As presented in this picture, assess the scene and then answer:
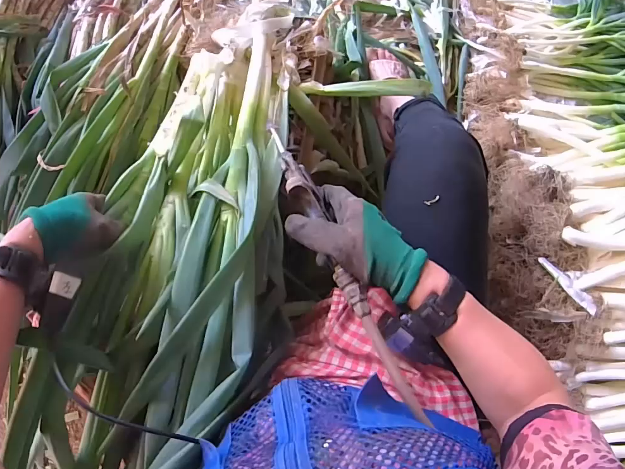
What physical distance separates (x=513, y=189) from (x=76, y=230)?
0.707 m

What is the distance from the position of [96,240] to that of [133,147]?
31.6 cm

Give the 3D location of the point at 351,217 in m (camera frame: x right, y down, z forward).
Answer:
(0.039, -0.017, 0.385)

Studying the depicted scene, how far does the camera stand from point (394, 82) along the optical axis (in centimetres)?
63.6

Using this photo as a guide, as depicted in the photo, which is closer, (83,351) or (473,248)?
(83,351)

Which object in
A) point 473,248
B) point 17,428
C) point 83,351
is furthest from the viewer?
point 473,248

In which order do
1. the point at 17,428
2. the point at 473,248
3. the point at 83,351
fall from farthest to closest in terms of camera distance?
1. the point at 473,248
2. the point at 83,351
3. the point at 17,428

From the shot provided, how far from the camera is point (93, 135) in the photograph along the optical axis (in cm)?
55.2

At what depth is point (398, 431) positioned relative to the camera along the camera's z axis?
25.5 cm

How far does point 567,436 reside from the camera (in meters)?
0.228

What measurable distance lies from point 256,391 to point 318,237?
176mm

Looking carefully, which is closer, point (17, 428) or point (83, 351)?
point (17, 428)

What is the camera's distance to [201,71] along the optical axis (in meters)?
0.567

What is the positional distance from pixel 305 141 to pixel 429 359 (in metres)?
0.406

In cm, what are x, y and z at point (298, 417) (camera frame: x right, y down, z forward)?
(-0.9, 15.9, 31.5)

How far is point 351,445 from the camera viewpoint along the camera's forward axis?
0.244 metres

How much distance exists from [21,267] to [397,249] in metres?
0.347

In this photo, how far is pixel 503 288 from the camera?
697mm

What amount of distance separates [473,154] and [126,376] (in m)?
0.474

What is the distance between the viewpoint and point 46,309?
0.290m

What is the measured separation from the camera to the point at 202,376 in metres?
0.361

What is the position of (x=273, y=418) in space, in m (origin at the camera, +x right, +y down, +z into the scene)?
(-0.032, 0.164, 0.319)
